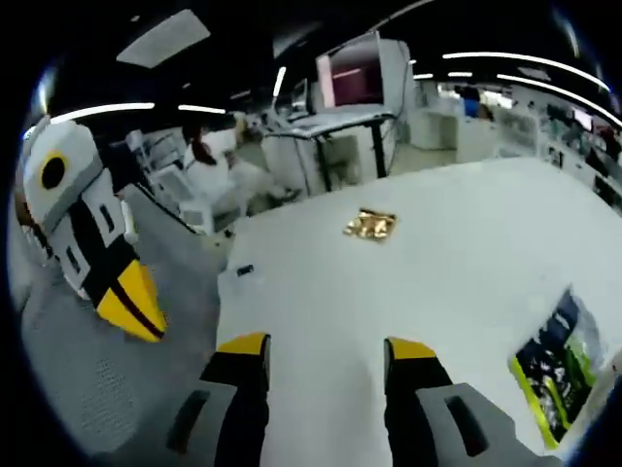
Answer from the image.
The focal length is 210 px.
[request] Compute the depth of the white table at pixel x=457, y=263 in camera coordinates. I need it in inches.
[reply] roughly 7.7 inches
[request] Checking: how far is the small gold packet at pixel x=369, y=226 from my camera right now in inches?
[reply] roughly 11.1 inches
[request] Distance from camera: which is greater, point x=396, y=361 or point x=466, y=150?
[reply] point x=466, y=150
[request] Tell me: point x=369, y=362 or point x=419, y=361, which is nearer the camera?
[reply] point x=419, y=361
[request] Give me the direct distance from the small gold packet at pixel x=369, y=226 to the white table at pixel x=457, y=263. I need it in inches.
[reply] roughly 5.1 inches
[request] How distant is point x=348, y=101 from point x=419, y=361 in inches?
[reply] roughly 26.8 inches
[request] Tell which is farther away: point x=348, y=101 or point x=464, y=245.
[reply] point x=348, y=101
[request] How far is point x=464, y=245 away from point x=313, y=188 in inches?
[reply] roughly 64.8 inches
